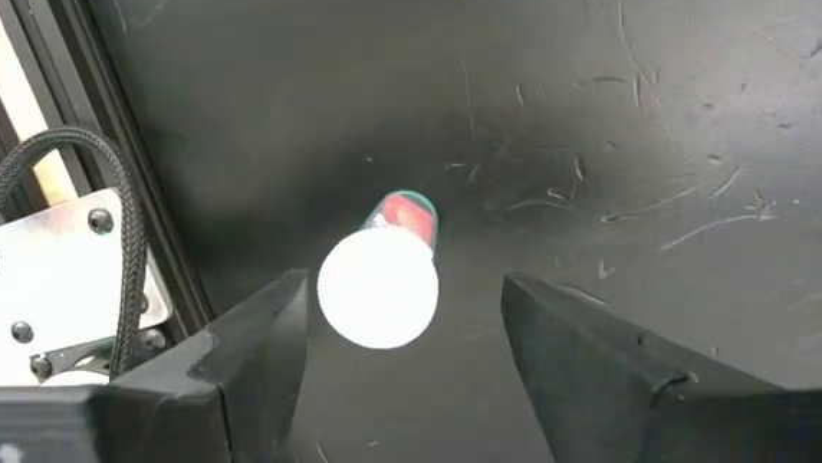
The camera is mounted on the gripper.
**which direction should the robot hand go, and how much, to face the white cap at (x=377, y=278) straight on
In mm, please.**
Adjust 8 millimetres left and 3 millimetres up.

